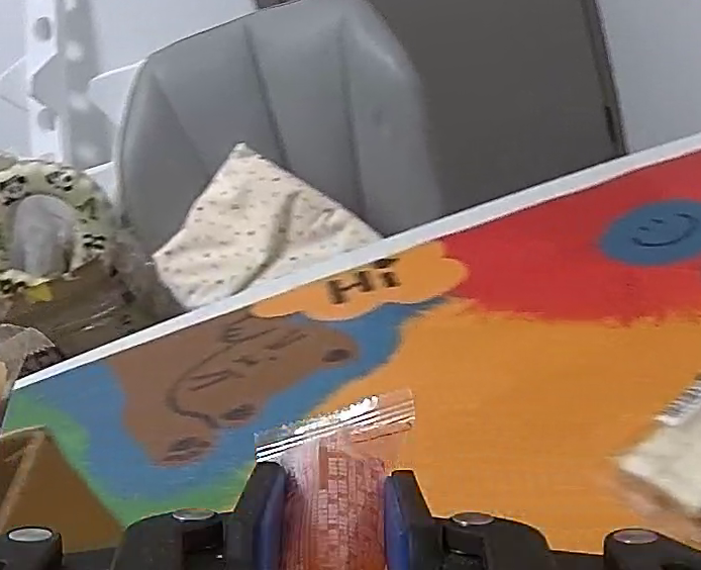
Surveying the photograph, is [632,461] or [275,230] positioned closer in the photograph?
[632,461]

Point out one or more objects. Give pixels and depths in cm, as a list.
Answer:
- colourful table mat (522, 344): 43.5 cm

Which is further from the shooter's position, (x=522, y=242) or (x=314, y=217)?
(x=314, y=217)

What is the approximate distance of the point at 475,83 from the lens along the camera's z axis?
2.000 m

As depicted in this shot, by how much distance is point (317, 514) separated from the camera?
0.433ft

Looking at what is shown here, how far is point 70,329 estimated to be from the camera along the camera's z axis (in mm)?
1813

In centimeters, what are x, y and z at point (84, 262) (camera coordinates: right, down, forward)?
(-63.9, -5.7, 174.6)

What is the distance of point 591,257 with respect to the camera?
1.621ft

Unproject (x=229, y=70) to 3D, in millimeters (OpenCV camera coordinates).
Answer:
(-185, -332, 1129)

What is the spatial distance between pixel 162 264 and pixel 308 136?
29.1 cm

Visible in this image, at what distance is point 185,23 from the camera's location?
1.855m

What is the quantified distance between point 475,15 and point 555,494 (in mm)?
1809

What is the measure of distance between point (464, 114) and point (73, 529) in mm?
1879

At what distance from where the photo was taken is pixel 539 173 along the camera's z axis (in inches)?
83.81

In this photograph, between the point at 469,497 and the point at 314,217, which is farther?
the point at 314,217

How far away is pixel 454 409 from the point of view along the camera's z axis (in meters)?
0.402

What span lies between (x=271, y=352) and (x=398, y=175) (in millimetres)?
589

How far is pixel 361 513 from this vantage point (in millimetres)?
131
